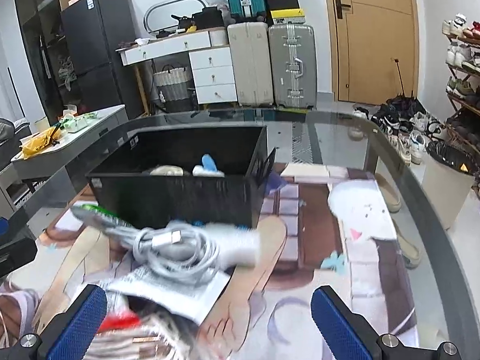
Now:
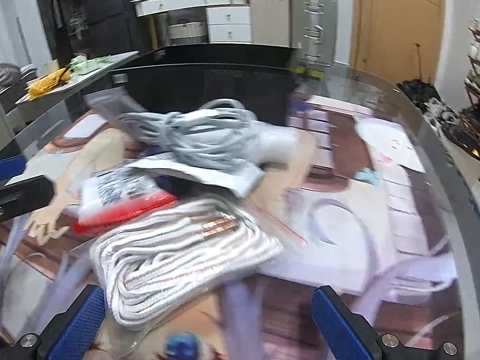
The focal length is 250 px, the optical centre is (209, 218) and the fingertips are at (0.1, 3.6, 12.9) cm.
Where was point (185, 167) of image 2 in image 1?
[156, 289]
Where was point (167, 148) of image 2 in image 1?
[143, 262]
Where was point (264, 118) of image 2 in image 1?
[230, 218]
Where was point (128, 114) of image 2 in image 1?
[107, 229]
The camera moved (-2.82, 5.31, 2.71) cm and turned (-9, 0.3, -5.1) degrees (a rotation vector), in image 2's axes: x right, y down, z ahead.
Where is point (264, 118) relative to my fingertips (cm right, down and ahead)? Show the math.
Match in image 1: (230, 218)
Lens distortion: too large to triangulate
Estimated depth ≈ 19.4 cm
Right of the camera ≈ 4.5 cm
Down from the camera ≈ -8.4 cm
Offset = (right, down, depth) - fingertips = (4.5, -8.4, 19.4) - (0.1, 3.6, 12.9) = (4.4, -12.0, 6.5) cm
Would the fingertips close on that exact spot? no
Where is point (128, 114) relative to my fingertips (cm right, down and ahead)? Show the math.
Match in image 1: (107, 229)
Lens distortion: too large to triangulate
Estimated depth ≈ 18.2 cm
Right of the camera ≈ -6.6 cm
Down from the camera ≈ -8.5 cm
Offset = (right, down, depth) - fingertips = (-6.6, -8.5, 18.2) - (0.1, 3.6, 12.9) = (-6.7, -12.1, 5.3) cm
Would the fingertips close on that exact spot? no
